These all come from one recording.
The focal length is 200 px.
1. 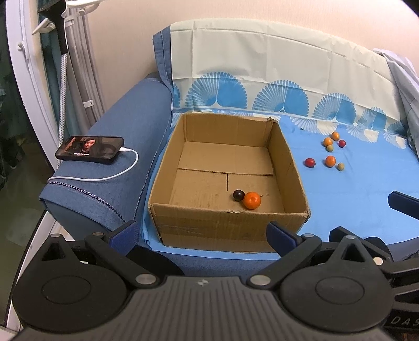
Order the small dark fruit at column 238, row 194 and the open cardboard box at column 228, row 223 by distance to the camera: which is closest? The open cardboard box is nearer the lens.
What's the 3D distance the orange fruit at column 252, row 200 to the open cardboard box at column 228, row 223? Close to 11.2 centimeters.
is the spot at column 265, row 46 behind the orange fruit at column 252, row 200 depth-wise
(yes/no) yes
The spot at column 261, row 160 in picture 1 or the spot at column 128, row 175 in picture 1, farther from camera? That would be the spot at column 261, row 160 in picture 1.
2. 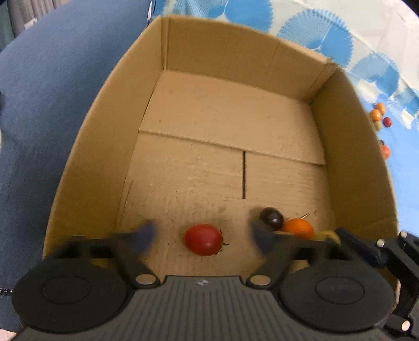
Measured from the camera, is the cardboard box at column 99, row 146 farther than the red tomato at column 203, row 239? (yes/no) no
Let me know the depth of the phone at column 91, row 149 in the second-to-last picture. It's 35.2 centimeters away.
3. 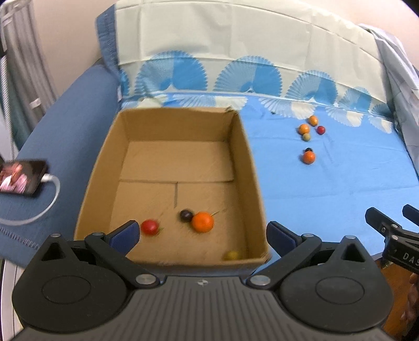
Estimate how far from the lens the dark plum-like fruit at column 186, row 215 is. The depth is 34.8 centimeters.
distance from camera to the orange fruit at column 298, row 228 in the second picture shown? Somewhere near 16.9 centimeters.
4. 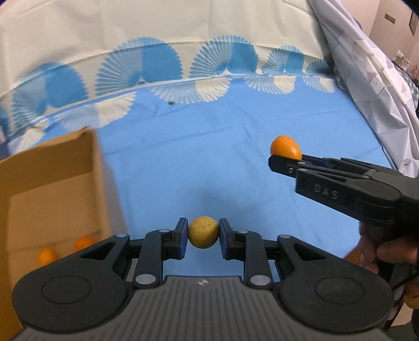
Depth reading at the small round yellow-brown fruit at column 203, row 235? It's about 12.4 centimeters away.
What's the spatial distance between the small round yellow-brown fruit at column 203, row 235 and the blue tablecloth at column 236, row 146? approx 33.4 centimeters
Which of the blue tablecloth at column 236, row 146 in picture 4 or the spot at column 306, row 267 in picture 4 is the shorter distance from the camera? The spot at column 306, row 267 in picture 4, I think.
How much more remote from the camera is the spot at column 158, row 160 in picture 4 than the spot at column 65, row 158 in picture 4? 11.4 centimeters, approximately.
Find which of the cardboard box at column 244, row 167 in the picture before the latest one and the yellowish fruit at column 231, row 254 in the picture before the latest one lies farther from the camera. The cardboard box.
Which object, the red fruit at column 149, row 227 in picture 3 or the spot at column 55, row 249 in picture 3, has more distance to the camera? The red fruit at column 149, row 227 in picture 3 is further.
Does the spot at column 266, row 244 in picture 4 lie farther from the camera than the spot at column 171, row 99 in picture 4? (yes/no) no
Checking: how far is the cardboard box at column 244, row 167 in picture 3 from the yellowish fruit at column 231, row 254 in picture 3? I'd say 16.4 centimeters.
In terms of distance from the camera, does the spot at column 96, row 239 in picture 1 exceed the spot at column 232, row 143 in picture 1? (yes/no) no
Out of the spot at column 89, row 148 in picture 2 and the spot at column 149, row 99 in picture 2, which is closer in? The spot at column 89, row 148 in picture 2.
